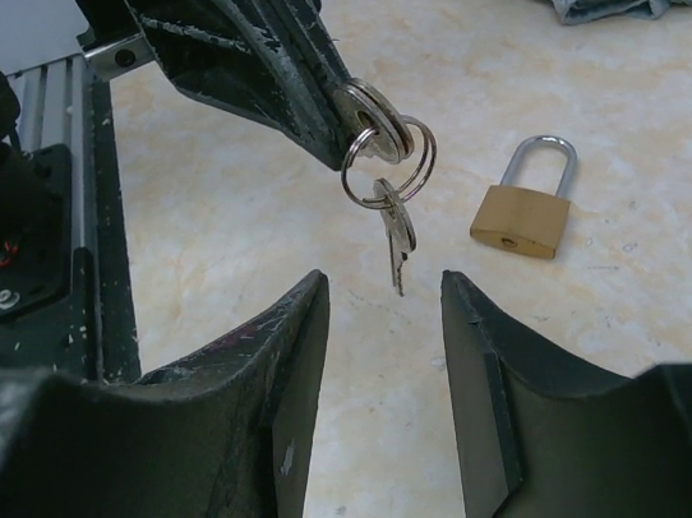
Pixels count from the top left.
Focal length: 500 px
### left or right: the shackle at (x=541, y=140) position relative to gripper in the image?
Right

### Which sideways direction should the gripper take to line up with the padlock at (x=521, y=221)?
Right

### To reach the padlock at (x=521, y=221) in this image, which way should the shackle at (x=541, y=140) go vertically?
Down

